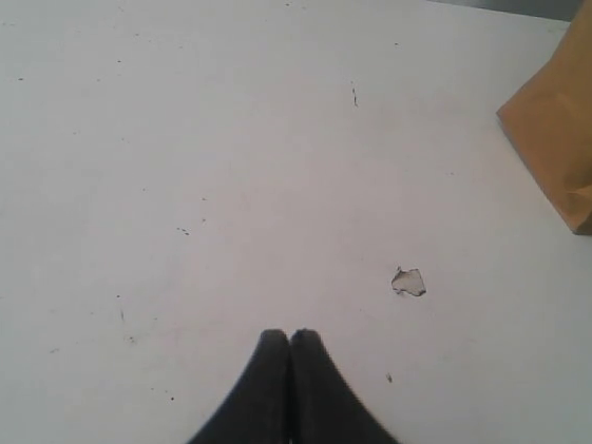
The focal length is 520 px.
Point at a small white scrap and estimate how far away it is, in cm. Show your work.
Pixel: (406, 282)
Edges: (393, 279), (423, 283)
Size in the image = √((423 − 393)² + (283 − 279)²) = 30 px
Physical size ≈ 1.9 cm
Distance = focal length × physical size ÷ size in the image = 520 × 1.9 ÷ 30 = 32.9 cm
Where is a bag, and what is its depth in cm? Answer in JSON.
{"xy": [561, 121], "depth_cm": 36.5}
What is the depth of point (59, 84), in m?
0.418
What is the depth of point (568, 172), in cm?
36.4
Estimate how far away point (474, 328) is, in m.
0.297
